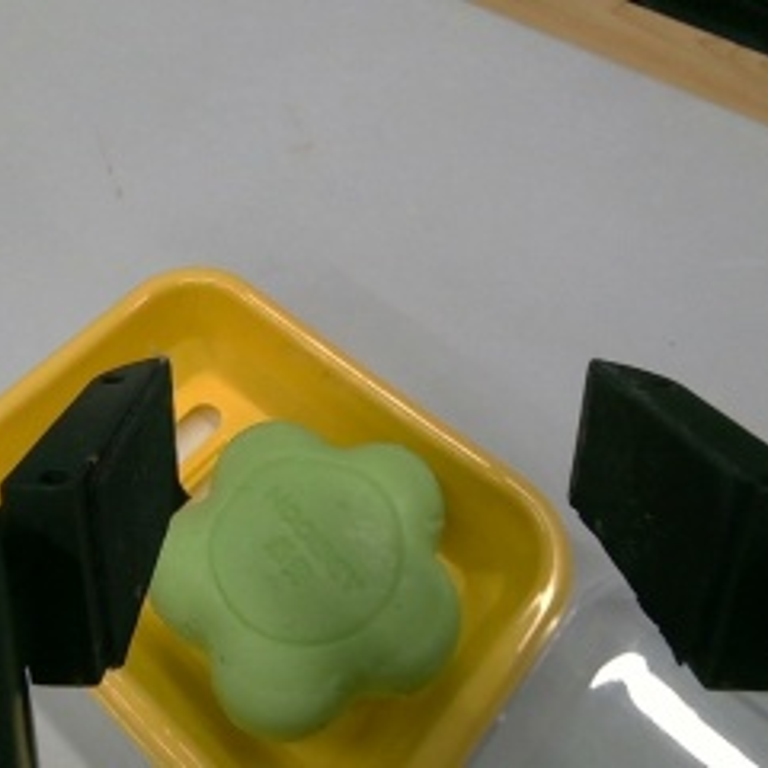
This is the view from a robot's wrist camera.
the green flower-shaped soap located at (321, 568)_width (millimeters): 60
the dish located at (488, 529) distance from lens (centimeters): 16.0
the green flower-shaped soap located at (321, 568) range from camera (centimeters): 13.5
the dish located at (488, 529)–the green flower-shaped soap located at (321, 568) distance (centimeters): 4.6
